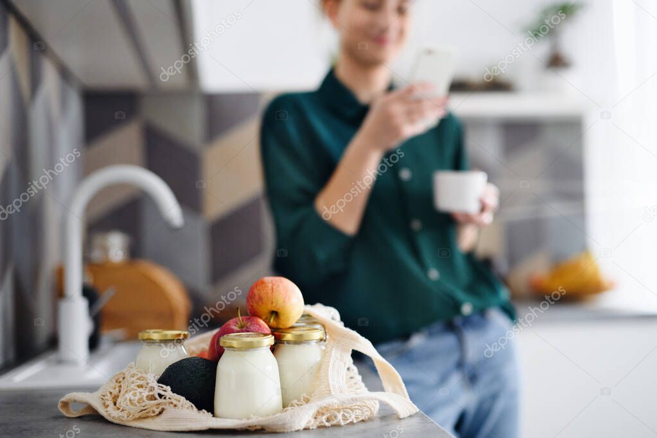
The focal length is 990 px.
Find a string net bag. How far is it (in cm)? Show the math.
Position in the image: (300, 414)
Edge pixels: (61, 409), (400, 377)
Apparent size = √((400 − 61)² + (409 − 377)²) = 341 px
Actual size ≈ 40.5 cm
Distance from the camera = focal length × actual size ÷ apparent size = 990 × 40.5 ÷ 341 = 117.6 cm
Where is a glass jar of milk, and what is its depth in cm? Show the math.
Position in the image: (247, 377)
Edge pixels: (246, 417), (248, 332)
Apparent size = √((248 − 246)² + (417 − 332)²) = 85 px
Actual size ≈ 9.7 cm
Distance from the camera = focal length × actual size ÷ apparent size = 990 × 9.7 ÷ 85 = 113.0 cm
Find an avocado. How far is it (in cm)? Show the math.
Position in the image: (192, 381)
Edge pixels: (169, 365), (213, 395)
Apparent size = √((213 − 169)² + (395 − 365)²) = 53 px
Actual size ≈ 6.4 cm
Distance from the camera = focal length × actual size ÷ apparent size = 990 × 6.4 ÷ 53 = 119.5 cm
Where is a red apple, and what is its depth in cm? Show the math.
Position in the image: (235, 328)
Edge pixels: (207, 349), (260, 318)
Apparent size = √((260 − 207)² + (349 − 318)²) = 61 px
Actual size ≈ 7.3 cm
Distance from the camera = focal length × actual size ÷ apparent size = 990 × 7.3 ÷ 61 = 118.5 cm
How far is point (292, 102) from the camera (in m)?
1.906
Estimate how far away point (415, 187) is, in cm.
188.0
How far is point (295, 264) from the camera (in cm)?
176.8
